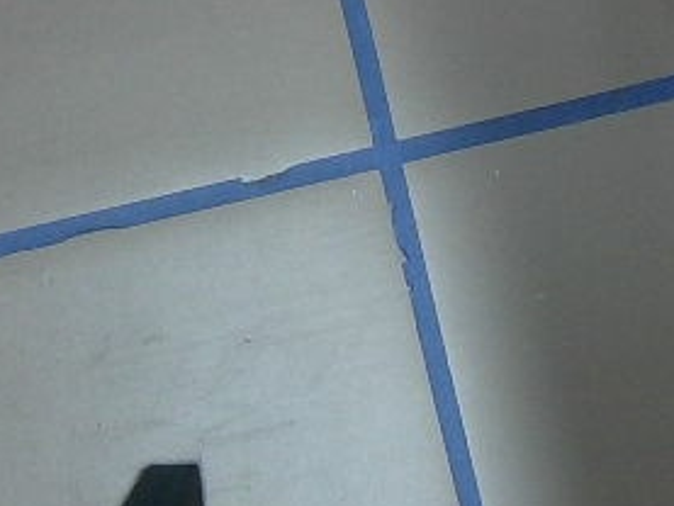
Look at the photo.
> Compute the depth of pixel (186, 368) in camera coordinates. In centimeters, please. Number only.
50.9
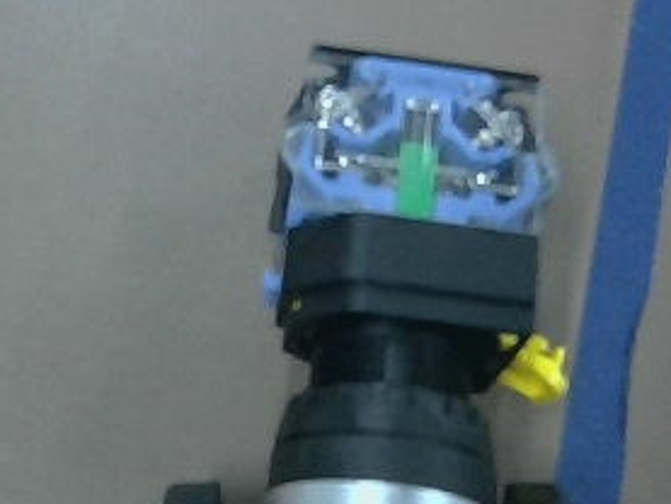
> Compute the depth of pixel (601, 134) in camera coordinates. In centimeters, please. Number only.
19.3
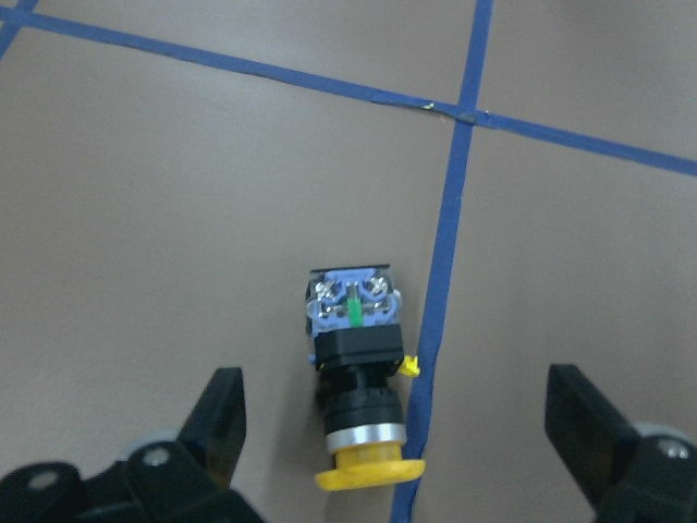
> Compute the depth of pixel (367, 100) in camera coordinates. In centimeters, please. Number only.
26.7
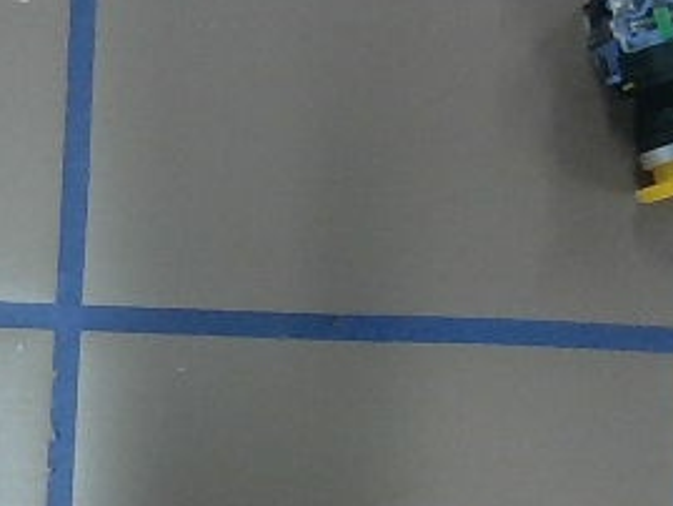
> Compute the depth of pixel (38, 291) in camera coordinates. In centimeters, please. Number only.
42.8
